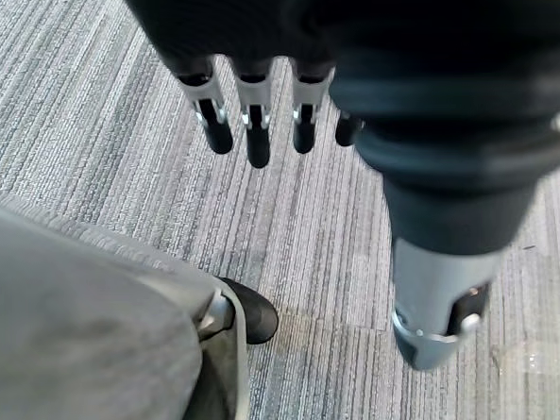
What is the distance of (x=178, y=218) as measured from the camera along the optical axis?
0.410 meters

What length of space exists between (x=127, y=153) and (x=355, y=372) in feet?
1.497

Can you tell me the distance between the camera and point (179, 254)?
0.397 m

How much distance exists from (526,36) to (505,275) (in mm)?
610

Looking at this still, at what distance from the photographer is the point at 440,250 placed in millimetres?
59

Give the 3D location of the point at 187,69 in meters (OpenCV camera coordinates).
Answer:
(-0.030, -0.046, 0.096)

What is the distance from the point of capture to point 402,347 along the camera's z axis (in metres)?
0.087

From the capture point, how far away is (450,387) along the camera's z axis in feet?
1.384

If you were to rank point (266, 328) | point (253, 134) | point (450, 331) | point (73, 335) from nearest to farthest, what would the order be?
point (450, 331)
point (73, 335)
point (253, 134)
point (266, 328)

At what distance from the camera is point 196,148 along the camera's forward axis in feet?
1.471

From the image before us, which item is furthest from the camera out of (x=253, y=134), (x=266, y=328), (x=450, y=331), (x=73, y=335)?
(x=266, y=328)

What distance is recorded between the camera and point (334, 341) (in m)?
0.403

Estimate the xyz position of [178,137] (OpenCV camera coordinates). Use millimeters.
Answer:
(-155, -112, 448)

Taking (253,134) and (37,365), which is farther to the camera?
(253,134)

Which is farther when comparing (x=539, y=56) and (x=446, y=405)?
(x=446, y=405)

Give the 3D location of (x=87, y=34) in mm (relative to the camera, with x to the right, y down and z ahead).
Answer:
(-306, -279, 468)

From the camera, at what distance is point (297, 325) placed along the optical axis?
0.400 m

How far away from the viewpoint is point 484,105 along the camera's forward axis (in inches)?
1.81

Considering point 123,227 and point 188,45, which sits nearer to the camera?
point 188,45

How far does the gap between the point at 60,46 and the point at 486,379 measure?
0.850 m

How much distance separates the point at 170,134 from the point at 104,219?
15.6cm

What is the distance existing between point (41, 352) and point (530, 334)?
0.669m

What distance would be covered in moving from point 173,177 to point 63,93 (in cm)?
20.4
